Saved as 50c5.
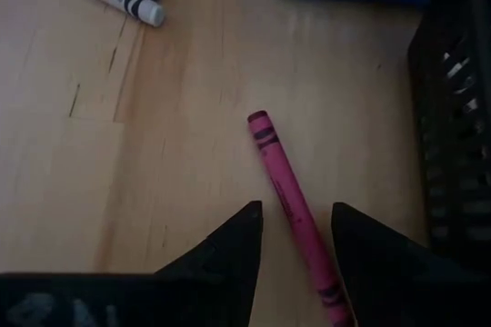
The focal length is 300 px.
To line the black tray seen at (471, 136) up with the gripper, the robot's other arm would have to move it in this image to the left.
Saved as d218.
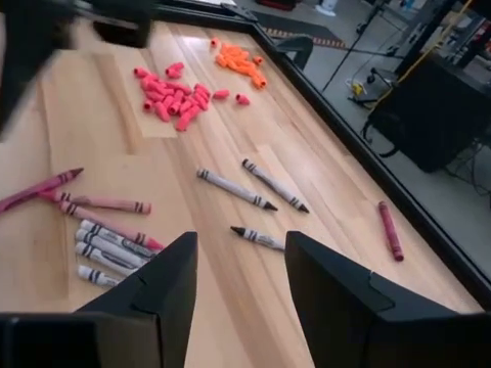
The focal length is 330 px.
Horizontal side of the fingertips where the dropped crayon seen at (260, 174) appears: right
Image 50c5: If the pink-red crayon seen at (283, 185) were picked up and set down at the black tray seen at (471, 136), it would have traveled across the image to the right.
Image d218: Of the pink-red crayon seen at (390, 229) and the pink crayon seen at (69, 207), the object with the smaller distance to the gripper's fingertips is the pink crayon.
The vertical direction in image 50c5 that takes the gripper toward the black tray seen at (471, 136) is up.
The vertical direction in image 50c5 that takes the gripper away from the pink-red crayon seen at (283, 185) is down.
